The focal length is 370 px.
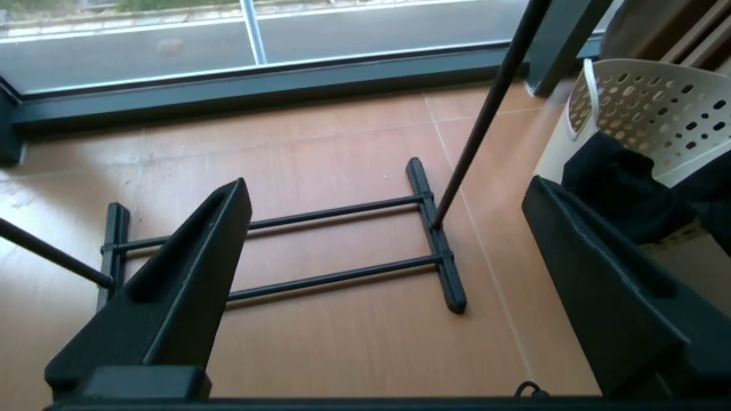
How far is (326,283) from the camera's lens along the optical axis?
0.854m

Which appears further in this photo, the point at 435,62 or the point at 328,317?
the point at 435,62

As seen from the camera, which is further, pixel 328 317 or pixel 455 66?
pixel 455 66

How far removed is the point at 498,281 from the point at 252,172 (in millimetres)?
674

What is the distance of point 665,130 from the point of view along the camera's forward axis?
85.4 cm

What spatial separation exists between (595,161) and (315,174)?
0.640m

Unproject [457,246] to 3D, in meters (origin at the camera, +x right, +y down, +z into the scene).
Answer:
(0.229, 0.098, 0.912)

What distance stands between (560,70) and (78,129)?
1.378 m

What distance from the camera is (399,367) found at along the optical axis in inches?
30.27

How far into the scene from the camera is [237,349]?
777 mm

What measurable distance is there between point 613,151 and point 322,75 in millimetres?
783

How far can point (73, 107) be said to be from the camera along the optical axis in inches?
40.10

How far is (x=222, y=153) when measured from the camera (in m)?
1.024

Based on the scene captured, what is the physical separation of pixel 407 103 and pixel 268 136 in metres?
0.423

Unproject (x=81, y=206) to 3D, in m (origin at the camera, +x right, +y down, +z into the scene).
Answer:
(-0.709, 0.001, 0.933)

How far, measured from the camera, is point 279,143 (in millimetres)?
1050

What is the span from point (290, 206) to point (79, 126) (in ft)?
2.121

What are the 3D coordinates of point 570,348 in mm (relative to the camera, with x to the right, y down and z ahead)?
(442, 306, 793)

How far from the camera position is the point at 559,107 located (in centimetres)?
116.5

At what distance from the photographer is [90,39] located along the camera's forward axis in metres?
1.008
